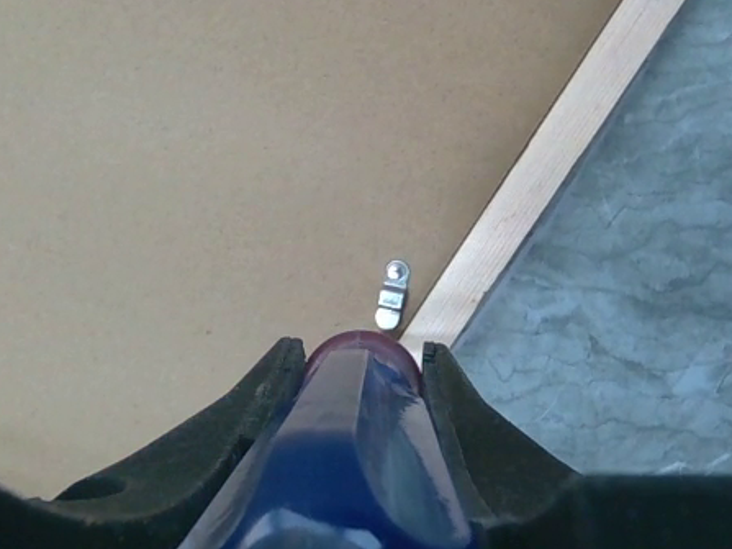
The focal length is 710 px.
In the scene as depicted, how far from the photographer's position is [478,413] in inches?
3.97

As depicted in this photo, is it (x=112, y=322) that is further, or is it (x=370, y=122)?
(x=112, y=322)

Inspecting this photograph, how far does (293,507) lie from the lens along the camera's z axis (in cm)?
6.6

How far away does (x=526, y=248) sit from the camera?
0.235m

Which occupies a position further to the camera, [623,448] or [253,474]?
[623,448]

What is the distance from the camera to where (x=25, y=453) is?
271 mm

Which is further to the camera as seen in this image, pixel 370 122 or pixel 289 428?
pixel 370 122

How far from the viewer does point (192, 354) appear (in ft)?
0.826

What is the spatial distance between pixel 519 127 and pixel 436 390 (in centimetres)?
13.4

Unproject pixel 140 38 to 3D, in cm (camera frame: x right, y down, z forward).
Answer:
(-7.6, -7.9, 24.1)

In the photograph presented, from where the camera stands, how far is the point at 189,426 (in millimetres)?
98

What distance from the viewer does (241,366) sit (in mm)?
249

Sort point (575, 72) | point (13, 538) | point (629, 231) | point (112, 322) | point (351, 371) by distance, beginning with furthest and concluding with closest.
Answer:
point (112, 322) > point (629, 231) > point (575, 72) > point (351, 371) > point (13, 538)

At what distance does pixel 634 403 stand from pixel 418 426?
16.1 cm

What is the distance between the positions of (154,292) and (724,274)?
0.191 metres

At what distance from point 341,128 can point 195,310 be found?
3.18 inches

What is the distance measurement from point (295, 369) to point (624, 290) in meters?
0.144

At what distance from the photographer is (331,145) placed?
0.233 metres

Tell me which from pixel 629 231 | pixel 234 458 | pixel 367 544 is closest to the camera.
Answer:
pixel 367 544

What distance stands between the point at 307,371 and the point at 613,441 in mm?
148

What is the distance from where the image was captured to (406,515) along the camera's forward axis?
6.7 centimetres

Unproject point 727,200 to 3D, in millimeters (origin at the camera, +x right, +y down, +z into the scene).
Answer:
(115, -23, 220)

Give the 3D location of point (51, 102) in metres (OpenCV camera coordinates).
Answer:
(-0.109, -0.060, 0.249)
